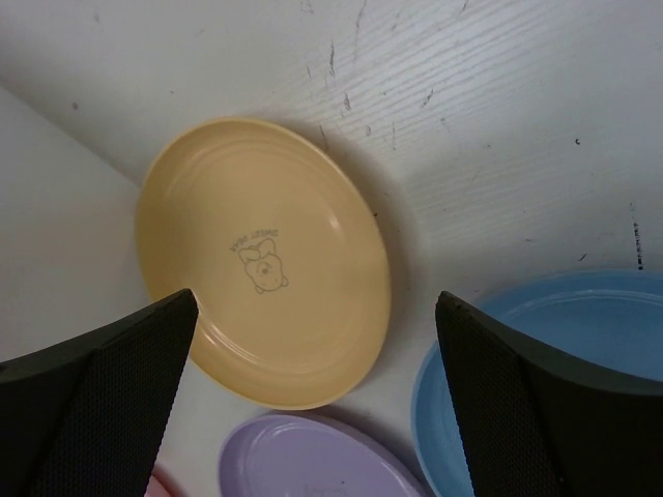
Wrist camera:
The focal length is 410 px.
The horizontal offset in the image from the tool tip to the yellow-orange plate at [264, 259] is 4.1 centimetres to the left.
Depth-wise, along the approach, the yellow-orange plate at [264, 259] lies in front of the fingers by 9.5 centimetres.
